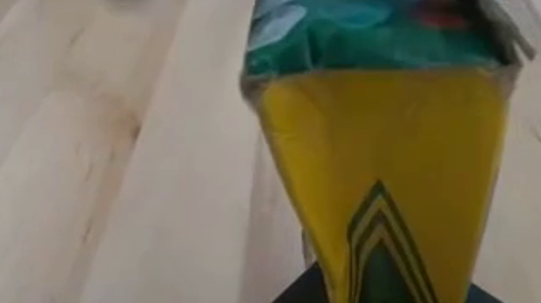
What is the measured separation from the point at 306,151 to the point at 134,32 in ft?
0.808

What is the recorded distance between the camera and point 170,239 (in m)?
0.180

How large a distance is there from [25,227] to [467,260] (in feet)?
0.529

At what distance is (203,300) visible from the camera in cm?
16.1

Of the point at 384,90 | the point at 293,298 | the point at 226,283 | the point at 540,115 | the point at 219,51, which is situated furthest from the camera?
the point at 219,51

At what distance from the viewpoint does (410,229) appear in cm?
6.3

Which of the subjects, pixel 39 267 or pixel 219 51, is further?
pixel 219 51

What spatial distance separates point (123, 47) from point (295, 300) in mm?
220

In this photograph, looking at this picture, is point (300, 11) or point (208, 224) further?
point (208, 224)

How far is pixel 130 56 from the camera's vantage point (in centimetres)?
27.0

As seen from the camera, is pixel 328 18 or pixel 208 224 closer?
pixel 328 18

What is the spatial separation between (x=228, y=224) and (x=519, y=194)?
3.87 inches

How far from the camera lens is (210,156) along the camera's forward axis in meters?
0.210

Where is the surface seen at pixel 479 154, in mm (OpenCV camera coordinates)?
(23, 0, 59)

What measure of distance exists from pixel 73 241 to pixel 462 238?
0.147 meters

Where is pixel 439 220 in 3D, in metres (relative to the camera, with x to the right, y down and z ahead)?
(0.020, 0.008, 0.063)

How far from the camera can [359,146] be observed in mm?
60

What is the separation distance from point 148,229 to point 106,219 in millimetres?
16

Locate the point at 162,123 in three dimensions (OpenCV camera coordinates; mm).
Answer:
(-42, -11, 228)

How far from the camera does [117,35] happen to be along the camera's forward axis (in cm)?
28.7

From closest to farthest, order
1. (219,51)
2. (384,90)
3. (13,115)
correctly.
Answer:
1. (384,90)
2. (13,115)
3. (219,51)

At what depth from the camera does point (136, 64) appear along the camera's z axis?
264mm

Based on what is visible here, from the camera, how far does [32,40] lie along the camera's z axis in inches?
11.33
